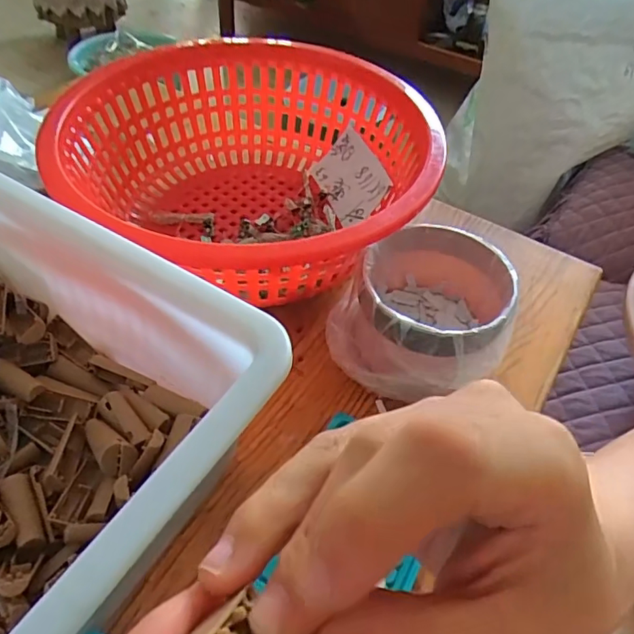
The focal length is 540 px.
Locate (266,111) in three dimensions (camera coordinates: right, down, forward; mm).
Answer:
(-56, -227, 589)

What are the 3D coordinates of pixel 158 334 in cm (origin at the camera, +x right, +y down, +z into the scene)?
(-10.5, 1.1, 35.4)

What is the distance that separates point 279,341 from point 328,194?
30.0cm

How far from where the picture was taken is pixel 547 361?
0.450m

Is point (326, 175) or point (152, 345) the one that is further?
point (326, 175)

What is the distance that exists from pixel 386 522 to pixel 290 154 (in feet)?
1.822

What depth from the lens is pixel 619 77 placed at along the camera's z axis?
76.5 centimetres

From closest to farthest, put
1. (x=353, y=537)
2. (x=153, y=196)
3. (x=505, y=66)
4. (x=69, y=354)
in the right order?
(x=353, y=537) < (x=69, y=354) < (x=153, y=196) < (x=505, y=66)

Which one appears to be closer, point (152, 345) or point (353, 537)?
point (353, 537)

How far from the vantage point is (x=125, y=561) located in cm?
22.4

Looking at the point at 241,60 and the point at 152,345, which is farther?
the point at 241,60

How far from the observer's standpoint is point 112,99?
0.497 metres

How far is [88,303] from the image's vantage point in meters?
0.380

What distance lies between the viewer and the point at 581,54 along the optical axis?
732mm

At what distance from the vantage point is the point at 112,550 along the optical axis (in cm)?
22.2

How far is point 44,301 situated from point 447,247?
12.59 inches

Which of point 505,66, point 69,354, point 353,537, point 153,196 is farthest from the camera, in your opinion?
point 505,66

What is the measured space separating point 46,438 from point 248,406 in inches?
6.97

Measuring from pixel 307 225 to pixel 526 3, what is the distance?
1.525 feet

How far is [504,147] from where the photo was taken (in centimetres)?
82.4

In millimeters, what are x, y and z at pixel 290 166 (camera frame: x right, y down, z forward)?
(-30, -170, 603)

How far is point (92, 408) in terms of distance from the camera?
366 mm

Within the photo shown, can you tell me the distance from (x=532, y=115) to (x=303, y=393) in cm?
59.0
